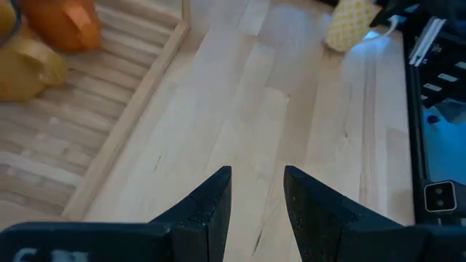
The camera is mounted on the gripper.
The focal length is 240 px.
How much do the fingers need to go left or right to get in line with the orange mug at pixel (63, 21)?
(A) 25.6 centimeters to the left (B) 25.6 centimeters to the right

A

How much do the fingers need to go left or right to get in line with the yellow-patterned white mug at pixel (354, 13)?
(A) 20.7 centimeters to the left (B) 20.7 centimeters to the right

B

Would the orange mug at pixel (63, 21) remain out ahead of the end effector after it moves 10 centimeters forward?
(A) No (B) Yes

B

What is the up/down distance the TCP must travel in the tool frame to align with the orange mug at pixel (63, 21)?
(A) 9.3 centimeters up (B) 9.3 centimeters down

A

